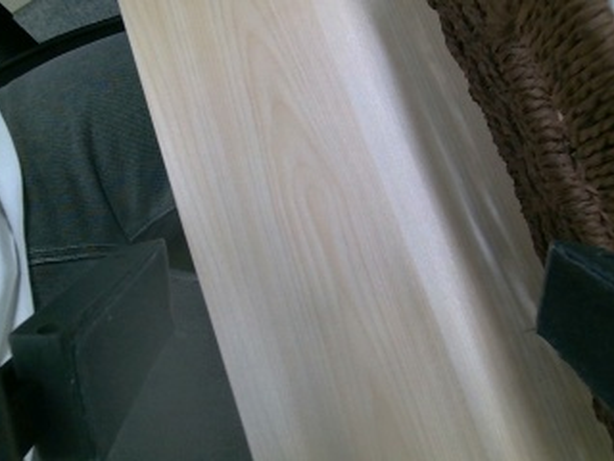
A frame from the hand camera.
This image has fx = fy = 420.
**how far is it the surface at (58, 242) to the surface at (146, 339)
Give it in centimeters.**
approx. 29.0 centimeters

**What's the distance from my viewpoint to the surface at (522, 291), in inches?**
approx. 7.4 inches

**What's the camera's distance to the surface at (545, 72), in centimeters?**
approx. 12.2 centimeters

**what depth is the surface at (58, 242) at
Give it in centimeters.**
approx. 32.5 centimeters

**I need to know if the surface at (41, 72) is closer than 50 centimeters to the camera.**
yes

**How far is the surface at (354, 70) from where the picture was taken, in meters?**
approx. 0.218 meters

